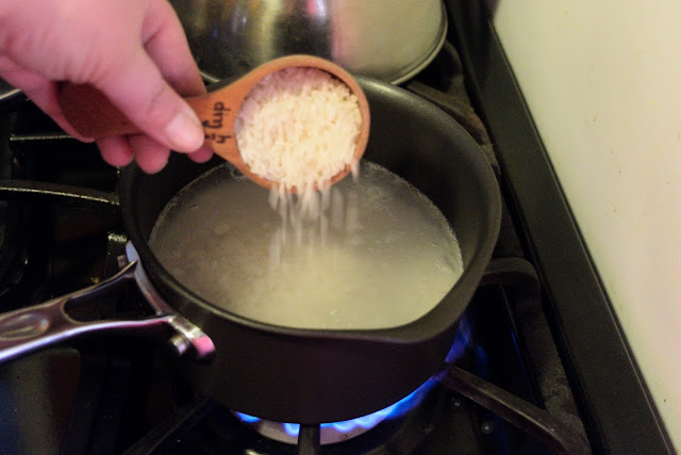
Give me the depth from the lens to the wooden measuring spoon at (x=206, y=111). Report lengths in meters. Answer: 0.391
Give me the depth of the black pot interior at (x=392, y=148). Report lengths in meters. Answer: 0.491
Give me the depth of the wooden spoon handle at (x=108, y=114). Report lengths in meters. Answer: 0.398
